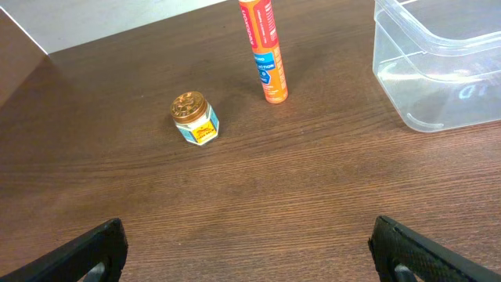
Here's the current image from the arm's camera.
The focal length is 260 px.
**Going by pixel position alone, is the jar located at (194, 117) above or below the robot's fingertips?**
In the photo, the jar located at (194, 117) is above the robot's fingertips.

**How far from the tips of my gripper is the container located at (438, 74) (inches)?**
I estimate 7.1 inches.

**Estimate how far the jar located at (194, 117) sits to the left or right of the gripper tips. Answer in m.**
Maybe 0.059 meters to the left.

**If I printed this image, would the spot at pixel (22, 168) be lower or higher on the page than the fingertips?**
The spot at pixel (22, 168) is higher in the image.

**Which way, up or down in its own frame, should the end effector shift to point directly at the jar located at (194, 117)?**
Move the gripper down.

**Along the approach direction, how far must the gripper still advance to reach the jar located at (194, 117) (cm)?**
Close to 17.6 centimeters.

